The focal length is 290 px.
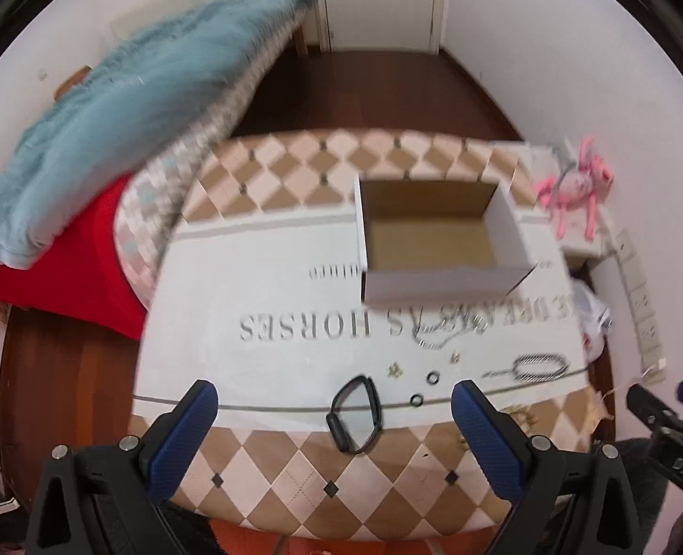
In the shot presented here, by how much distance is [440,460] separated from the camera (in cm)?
22.9

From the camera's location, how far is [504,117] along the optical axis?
3.710 feet

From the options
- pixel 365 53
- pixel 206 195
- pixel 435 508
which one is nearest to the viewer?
pixel 435 508

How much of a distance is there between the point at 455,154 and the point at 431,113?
1.063 meters

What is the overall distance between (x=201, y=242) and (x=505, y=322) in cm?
40.2

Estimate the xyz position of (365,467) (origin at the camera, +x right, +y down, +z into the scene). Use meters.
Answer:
(0.025, 0.181, 0.230)

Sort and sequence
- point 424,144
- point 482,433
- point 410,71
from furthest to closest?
point 410,71, point 424,144, point 482,433

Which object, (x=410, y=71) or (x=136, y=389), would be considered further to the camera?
(x=410, y=71)

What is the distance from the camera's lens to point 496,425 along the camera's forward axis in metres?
0.073

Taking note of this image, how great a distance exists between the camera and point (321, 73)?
1.494 meters

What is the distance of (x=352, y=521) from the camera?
20.3 centimetres

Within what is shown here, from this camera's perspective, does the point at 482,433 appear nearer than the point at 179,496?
Yes

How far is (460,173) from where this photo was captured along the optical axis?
40.0cm

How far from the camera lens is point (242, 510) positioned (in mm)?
208

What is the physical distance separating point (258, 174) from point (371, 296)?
264mm

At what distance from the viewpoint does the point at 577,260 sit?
670 mm

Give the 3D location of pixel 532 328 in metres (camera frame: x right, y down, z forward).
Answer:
(0.230, 0.057, 0.285)

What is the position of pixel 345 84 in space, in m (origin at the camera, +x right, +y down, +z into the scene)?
(0.033, -1.126, 1.396)

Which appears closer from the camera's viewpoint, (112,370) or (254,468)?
(254,468)

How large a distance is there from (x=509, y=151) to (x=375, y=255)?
0.358 metres

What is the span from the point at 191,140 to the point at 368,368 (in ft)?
1.744

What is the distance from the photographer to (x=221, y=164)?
17.12 inches

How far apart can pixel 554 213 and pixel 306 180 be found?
2.522 feet
